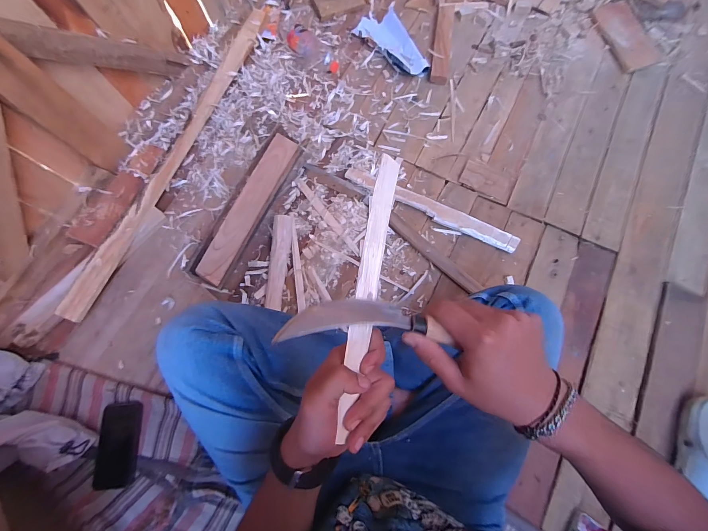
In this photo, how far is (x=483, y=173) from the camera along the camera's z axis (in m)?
0.813

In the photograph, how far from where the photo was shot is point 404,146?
0.840 m

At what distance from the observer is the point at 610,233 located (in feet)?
2.528

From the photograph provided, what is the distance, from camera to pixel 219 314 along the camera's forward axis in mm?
467

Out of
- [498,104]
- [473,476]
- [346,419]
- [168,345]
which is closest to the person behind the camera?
[346,419]

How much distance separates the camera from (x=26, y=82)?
571 mm

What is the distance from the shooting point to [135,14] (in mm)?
727

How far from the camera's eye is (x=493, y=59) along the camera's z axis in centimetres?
92.4

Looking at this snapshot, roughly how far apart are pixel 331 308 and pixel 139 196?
0.700 m

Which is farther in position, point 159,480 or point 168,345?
point 159,480

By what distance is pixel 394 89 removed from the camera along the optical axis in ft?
2.953

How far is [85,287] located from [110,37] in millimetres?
555

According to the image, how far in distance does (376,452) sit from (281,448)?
24.6 centimetres

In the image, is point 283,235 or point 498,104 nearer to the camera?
point 283,235

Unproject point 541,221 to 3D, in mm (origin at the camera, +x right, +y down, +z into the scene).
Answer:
(462, -107, 781)

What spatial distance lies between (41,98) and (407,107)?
798 millimetres

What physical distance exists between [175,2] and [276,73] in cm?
27.9

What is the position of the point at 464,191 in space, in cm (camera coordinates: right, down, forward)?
(28.1, -18.7, 80.4)

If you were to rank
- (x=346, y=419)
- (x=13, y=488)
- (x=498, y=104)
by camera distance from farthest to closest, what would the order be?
1. (x=498, y=104)
2. (x=13, y=488)
3. (x=346, y=419)

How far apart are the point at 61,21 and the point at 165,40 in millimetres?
222

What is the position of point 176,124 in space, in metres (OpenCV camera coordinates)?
(-0.469, -0.374, 0.839)

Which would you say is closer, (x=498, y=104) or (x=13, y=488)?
(x=13, y=488)

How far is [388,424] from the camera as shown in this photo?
0.558 meters
